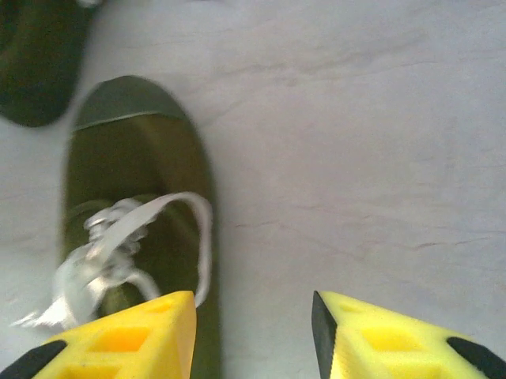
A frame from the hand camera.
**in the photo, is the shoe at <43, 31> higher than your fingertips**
yes

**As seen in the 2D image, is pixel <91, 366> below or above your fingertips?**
below

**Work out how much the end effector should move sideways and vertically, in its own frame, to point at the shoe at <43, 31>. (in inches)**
left by 6.0in; up by 3.0in

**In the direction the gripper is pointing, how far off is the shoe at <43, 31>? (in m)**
0.185m

